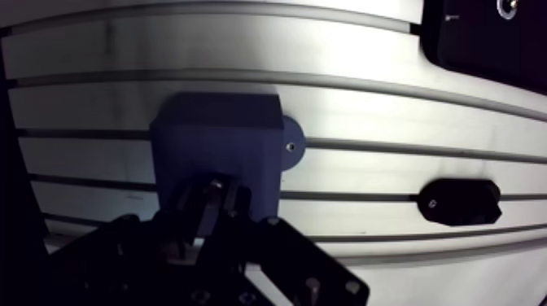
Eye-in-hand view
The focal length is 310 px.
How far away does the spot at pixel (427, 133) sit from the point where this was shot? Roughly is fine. Roughly 24 centimeters.
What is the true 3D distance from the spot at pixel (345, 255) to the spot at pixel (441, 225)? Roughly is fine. Estimated: 11 centimeters.
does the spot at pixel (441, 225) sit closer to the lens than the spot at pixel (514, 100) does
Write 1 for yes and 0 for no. 0
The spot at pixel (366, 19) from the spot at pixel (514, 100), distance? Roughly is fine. Close to 17 centimeters.
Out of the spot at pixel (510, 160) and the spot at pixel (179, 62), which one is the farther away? It's the spot at pixel (510, 160).
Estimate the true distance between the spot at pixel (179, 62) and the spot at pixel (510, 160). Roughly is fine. roughly 33 centimeters
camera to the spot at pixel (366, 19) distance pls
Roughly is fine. I'd estimate 21 centimeters.
